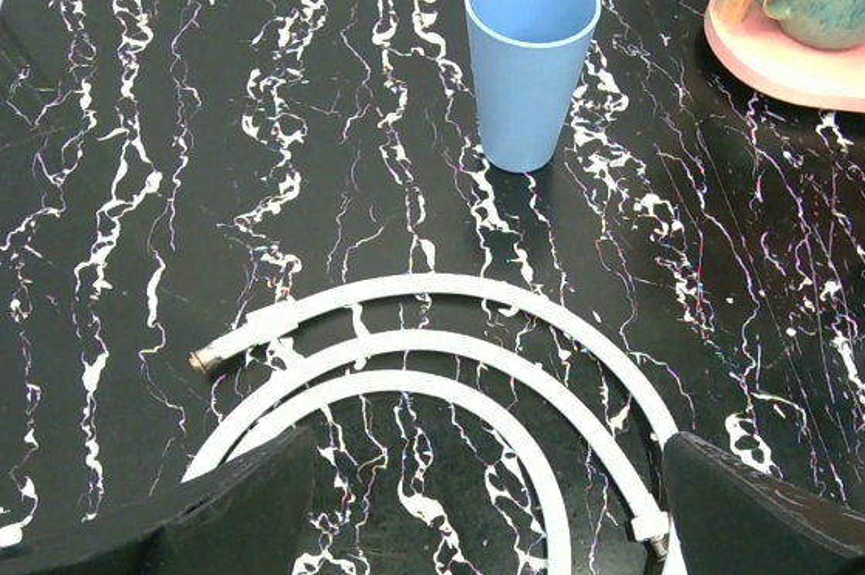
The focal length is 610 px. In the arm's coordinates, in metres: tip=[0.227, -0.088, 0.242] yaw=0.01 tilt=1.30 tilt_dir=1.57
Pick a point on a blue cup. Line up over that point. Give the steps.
Blue cup: pixel (511, 53)
Spot straight below the gripper: (476, 559)
Error right in the picture ≈ 0.014 m
Error up in the picture ≈ 0.287 m
Picture right, in the arm's axes = (cos(yaw), sin(yaw)) = (cos(0.01), sin(0.01)) = (1.000, 0.010)
Picture up, in the arm's axes = (-sin(yaw), cos(yaw)) = (-0.010, 1.000)
Move = error right × picture right + error up × picture up = 0.014 × (1.000, 0.010) + 0.287 × (-0.010, 1.000) = (0.011, 0.287) m
New position = tip + move = (0.227, -0.088) + (0.011, 0.287) = (0.238, 0.199) m
Distance to move = √(0.011² + 0.287²) = 0.287 m
Lined up before moving (within 0.02 m)? 0.287 ≥ 0.02, so no
